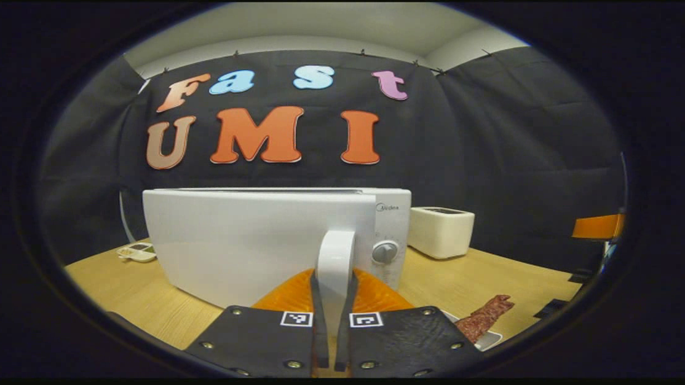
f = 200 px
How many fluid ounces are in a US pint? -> There are 16 US fluid ounces in a US pint.
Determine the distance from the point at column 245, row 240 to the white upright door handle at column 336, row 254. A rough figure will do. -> That's roughly 72 millimetres.
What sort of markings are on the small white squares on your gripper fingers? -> Black-and-white square tag patterns
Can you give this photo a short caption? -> Gripper at a white microwave's handle
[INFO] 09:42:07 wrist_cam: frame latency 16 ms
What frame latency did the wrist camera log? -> 16 ms
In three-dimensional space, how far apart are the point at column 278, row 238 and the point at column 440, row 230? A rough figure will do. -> My estimate is 371 millimetres.
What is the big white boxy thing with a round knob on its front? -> A microwave oven
